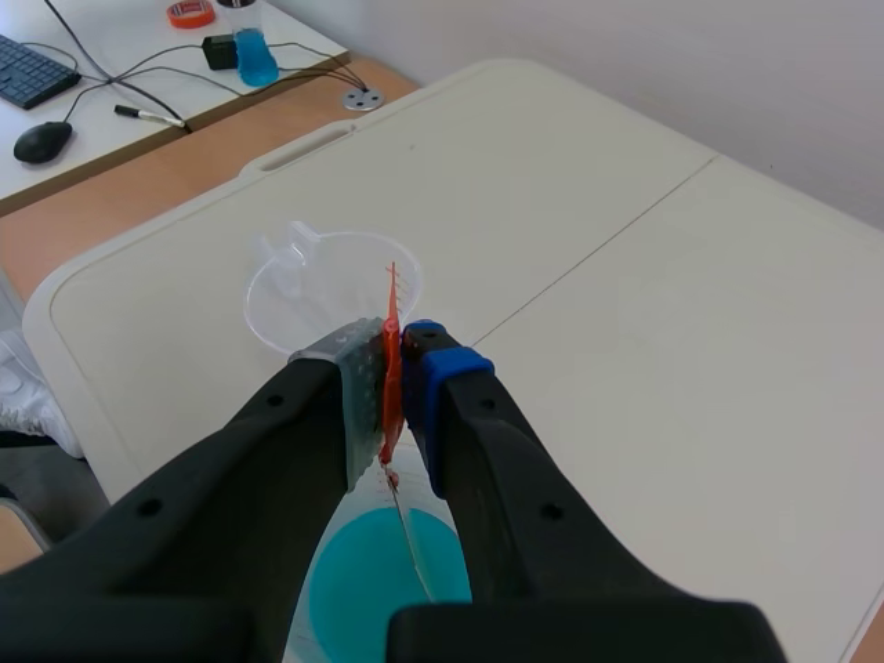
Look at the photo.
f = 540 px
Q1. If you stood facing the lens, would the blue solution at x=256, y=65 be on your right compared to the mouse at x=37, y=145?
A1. no

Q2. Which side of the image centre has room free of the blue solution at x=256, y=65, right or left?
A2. right

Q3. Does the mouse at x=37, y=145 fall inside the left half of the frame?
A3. yes

